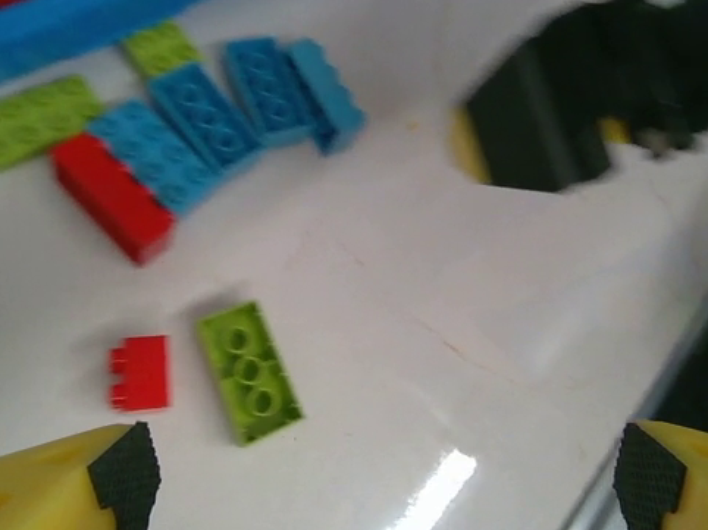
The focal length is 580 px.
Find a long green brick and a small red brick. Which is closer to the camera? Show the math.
Long green brick: pixel (28, 122), depth ~ 28.7 cm
Small red brick: pixel (140, 375), depth ~ 24.8 cm
Comparison: 24.8 < 28.7
Closer: small red brick
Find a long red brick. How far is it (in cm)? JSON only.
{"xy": [110, 197], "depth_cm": 26.9}
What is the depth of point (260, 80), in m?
0.333
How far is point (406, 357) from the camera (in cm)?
33.3
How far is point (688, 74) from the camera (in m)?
0.207
